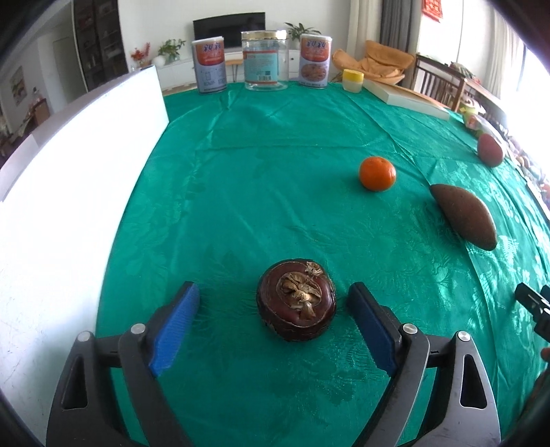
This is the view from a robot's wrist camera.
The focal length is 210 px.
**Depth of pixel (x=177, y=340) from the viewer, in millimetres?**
80

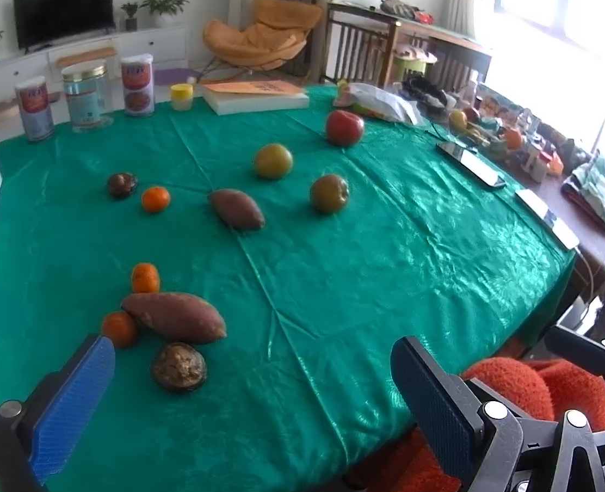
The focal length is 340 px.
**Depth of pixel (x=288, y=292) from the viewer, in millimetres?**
327

